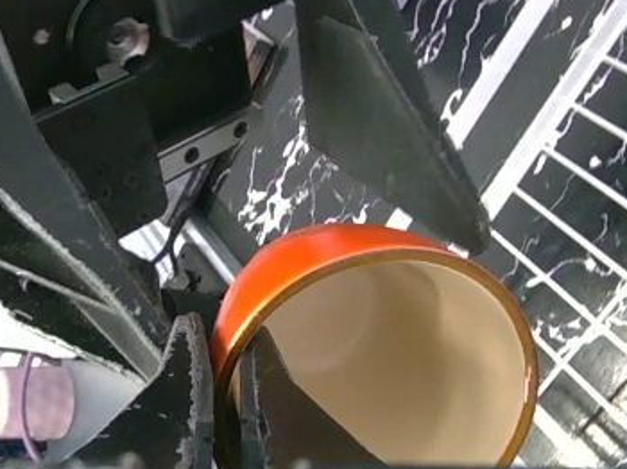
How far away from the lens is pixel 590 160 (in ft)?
1.36

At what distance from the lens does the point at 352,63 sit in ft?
0.65

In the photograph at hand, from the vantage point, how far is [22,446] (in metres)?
0.80

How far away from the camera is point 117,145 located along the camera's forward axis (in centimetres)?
19.8

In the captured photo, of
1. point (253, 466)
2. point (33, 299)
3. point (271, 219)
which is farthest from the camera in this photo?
point (271, 219)

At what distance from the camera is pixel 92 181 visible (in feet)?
0.65

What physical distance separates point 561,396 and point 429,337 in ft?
0.90

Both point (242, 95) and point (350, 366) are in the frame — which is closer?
point (350, 366)

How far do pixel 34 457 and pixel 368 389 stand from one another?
0.73 metres

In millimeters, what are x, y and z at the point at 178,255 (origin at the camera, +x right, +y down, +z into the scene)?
(-138, 21, 705)

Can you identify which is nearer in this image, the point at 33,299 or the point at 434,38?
the point at 33,299

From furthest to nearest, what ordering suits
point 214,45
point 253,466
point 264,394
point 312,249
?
point 214,45 > point 312,249 > point 264,394 > point 253,466

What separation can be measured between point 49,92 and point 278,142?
440 millimetres

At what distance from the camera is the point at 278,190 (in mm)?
612

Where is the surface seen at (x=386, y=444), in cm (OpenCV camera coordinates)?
(1.6, 4.8, 16.1)

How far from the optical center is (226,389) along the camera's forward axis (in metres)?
0.10

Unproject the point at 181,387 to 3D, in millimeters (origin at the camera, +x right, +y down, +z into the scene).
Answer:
(-20, 23, 102)

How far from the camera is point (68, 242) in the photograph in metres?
0.15

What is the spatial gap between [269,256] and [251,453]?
0.209 feet

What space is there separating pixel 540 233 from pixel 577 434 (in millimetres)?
115

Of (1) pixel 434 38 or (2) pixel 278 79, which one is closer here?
(1) pixel 434 38

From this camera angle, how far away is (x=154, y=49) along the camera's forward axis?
0.20m

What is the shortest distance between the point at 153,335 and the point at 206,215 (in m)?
0.54
